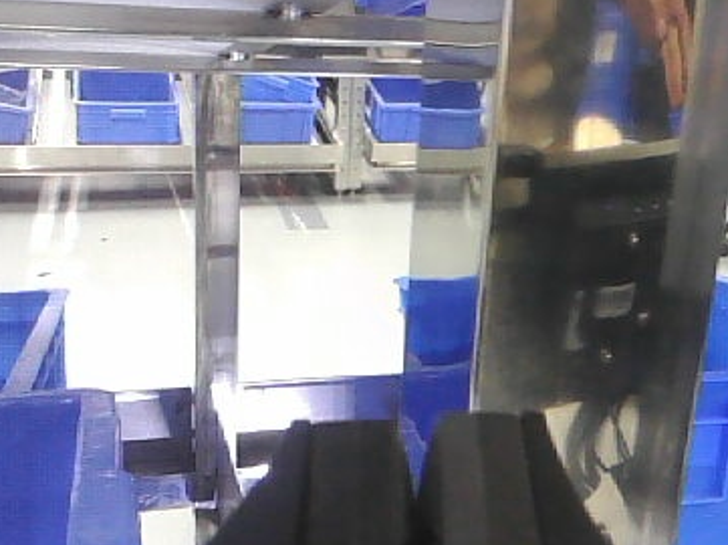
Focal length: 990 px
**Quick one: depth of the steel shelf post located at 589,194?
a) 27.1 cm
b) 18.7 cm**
b) 18.7 cm

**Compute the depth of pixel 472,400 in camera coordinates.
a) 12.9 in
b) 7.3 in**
b) 7.3 in

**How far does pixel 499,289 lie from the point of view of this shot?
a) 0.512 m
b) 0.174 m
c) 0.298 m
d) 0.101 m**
b) 0.174 m

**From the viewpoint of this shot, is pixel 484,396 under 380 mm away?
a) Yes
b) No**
a) Yes

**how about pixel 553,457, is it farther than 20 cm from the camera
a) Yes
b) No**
b) No

